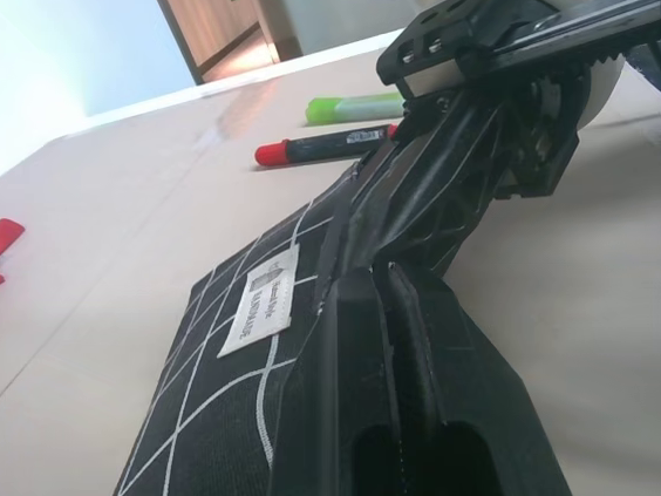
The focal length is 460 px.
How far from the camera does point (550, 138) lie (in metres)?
0.128

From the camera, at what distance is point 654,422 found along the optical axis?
0.135 metres

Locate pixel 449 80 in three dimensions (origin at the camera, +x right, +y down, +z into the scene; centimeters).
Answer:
(3.2, -4.6, 12.6)

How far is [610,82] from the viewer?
0.471 feet

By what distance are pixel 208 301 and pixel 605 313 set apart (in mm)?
158

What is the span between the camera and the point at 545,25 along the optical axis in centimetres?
11.1

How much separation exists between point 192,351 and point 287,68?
631mm

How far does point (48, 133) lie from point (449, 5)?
36.67 inches

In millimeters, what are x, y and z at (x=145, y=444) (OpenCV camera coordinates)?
(-55, 59, 138)

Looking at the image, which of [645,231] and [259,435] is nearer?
[259,435]

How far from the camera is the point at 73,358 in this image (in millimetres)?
282

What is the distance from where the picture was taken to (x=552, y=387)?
15.5cm

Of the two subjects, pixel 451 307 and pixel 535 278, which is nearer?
pixel 451 307

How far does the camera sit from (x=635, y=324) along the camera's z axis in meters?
0.164

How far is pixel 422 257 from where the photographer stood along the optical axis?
10.3cm

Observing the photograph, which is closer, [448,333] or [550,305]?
[448,333]

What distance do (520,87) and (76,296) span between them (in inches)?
13.28

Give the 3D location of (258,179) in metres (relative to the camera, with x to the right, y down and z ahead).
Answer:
(-0.062, -0.059, 0.404)

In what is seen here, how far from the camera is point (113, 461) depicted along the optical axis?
202mm

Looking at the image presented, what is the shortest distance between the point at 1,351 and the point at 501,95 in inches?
13.98

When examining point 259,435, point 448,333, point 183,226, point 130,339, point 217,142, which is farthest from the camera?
point 217,142

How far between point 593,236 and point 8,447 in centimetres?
30.6

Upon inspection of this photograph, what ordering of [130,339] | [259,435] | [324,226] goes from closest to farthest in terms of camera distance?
[259,435] < [324,226] < [130,339]
